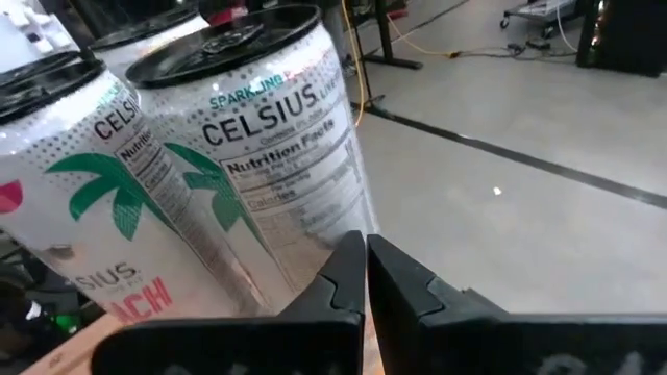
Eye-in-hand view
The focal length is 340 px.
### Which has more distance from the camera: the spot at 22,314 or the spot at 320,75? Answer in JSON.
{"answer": "spot at 22,314"}

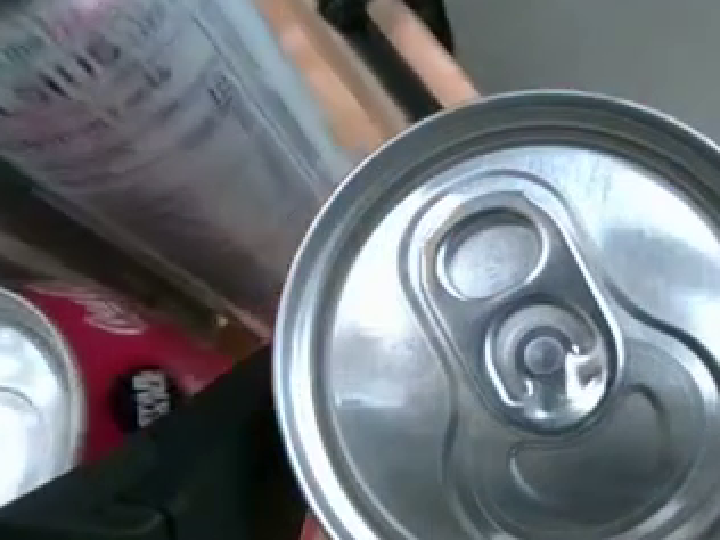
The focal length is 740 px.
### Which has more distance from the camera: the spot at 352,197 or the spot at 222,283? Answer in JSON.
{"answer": "spot at 222,283"}

